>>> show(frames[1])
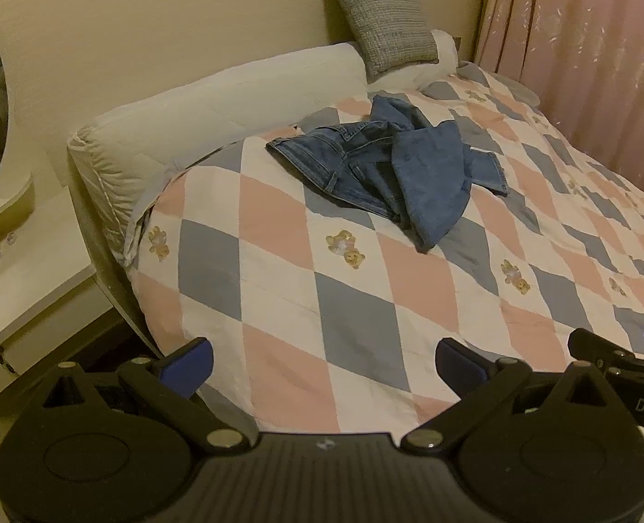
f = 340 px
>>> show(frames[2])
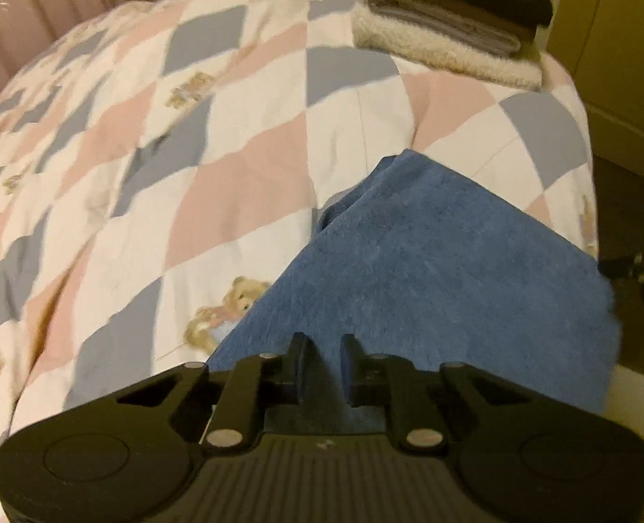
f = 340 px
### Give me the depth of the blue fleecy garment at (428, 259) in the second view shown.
approximately 193 millimetres

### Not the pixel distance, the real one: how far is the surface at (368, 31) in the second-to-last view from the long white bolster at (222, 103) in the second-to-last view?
approximately 535 millimetres

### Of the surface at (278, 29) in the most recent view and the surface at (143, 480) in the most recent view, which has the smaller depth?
the surface at (143, 480) in the most recent view

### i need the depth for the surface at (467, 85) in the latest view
approximately 365 millimetres

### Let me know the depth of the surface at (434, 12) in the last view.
approximately 334 millimetres

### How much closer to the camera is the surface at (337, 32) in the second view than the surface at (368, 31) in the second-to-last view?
420 millimetres

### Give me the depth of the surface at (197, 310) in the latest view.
approximately 236 millimetres

